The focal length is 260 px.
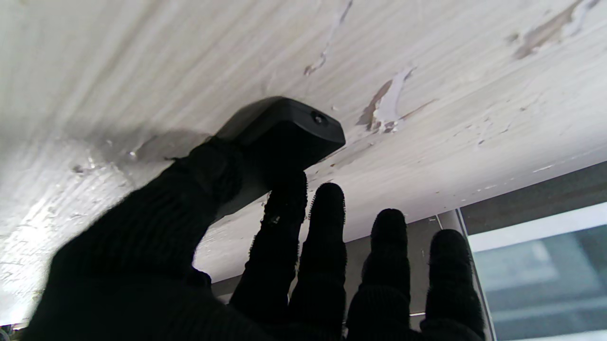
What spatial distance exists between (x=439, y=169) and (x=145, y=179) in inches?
7.71

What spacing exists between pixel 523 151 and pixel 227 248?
0.298m

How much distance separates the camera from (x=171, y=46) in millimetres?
65

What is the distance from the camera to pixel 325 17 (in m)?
0.067

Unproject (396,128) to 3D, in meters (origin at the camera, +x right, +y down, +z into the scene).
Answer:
(0.047, -0.023, 0.127)

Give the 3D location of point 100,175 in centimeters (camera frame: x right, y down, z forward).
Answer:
(-8.5, 0.0, 10.9)

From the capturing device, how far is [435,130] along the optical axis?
0.139 meters

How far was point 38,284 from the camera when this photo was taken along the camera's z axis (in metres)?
0.265

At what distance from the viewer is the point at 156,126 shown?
0.090m

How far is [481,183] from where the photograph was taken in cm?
27.4

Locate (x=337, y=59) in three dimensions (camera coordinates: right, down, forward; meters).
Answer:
(0.011, -0.036, 0.081)

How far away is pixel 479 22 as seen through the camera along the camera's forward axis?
7.9cm

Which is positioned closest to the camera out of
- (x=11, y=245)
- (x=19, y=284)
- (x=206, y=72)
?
(x=206, y=72)

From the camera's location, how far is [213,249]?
0.291 meters

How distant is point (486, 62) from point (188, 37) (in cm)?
10.4

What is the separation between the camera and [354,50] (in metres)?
0.078

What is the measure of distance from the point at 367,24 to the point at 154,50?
0.057 meters

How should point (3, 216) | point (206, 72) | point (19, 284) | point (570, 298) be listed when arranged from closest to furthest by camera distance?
point (206, 72) → point (3, 216) → point (19, 284) → point (570, 298)

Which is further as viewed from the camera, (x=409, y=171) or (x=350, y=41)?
(x=409, y=171)

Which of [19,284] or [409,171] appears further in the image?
[19,284]

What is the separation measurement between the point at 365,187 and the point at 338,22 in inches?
5.78

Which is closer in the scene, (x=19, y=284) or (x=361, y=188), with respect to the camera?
(x=361, y=188)

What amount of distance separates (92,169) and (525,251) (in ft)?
1.617
